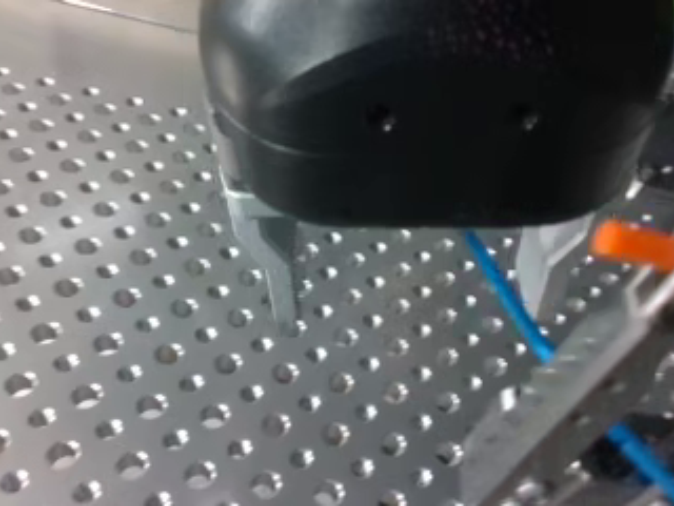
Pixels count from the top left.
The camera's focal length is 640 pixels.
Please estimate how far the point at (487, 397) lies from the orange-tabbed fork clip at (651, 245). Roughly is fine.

19 centimetres.

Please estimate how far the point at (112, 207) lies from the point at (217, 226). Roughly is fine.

4 centimetres.

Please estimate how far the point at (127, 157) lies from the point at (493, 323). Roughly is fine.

17 centimetres.

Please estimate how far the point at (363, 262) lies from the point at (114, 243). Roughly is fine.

10 centimetres.

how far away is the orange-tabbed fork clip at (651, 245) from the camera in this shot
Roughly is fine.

6 centimetres.

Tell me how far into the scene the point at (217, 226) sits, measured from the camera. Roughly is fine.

26 centimetres.

